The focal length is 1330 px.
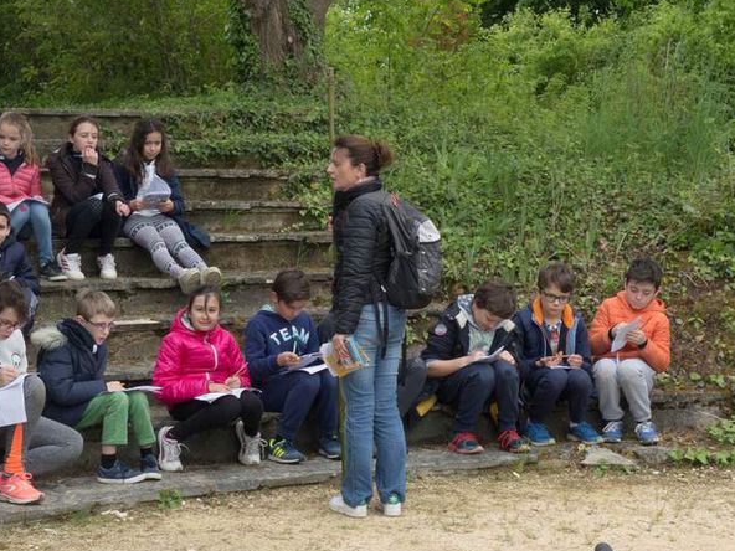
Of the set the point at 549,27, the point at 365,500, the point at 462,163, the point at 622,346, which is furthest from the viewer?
the point at 549,27

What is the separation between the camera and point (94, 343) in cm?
677

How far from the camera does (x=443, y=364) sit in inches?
301

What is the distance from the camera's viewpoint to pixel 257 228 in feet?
32.5

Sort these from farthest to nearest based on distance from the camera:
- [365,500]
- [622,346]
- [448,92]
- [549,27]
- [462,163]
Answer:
[549,27], [448,92], [462,163], [622,346], [365,500]

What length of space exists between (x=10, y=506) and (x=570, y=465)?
128 inches

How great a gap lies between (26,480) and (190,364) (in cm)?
112

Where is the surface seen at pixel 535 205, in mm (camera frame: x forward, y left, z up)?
(10222, -1283, 537)

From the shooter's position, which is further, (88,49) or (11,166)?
(88,49)

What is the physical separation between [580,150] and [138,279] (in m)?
4.50

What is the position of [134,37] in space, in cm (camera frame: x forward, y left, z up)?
(1408, 249, 254)

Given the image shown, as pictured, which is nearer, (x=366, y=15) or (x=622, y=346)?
(x=622, y=346)

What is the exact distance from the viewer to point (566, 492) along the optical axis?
23.3 feet

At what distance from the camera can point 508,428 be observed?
25.6 ft

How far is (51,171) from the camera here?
8.60 metres

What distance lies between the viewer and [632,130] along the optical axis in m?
11.3

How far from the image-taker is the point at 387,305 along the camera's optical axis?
20.8ft

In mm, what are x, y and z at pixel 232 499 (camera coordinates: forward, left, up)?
(6566, 664, -1103)

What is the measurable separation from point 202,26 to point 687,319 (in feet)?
23.9

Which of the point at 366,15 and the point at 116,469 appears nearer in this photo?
the point at 116,469

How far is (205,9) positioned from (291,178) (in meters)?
4.55

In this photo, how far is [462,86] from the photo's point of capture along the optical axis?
44.2 ft

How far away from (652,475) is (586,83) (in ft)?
23.1
